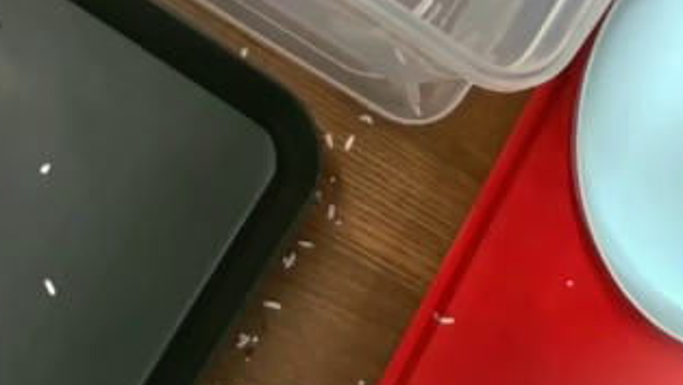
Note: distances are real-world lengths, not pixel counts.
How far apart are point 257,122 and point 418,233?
0.073 metres

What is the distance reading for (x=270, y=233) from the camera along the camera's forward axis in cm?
26.0

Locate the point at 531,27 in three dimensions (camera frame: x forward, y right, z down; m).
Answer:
(0.187, 0.051, -0.044)

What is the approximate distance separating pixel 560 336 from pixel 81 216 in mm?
189

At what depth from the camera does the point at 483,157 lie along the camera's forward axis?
0.911ft

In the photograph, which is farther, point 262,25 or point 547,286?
point 547,286

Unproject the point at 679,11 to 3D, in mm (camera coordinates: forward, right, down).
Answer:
(283, 139, -75)

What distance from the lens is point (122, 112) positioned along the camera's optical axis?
0.250 m

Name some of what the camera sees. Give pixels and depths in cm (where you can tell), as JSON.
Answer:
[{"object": "black tray", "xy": [135, 140], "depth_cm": 25.1}, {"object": "clear tub", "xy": [475, 18]}]

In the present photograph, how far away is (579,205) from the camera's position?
28.2 cm

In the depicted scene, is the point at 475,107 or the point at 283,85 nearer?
the point at 283,85

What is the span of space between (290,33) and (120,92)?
6.1cm

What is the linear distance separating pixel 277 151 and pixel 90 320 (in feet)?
0.285

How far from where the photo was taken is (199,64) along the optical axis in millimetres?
251

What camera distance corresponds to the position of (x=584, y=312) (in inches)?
11.26

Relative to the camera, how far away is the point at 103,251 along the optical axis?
25.0 cm

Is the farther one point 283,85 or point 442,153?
point 442,153

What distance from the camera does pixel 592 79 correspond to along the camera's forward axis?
0.276 m
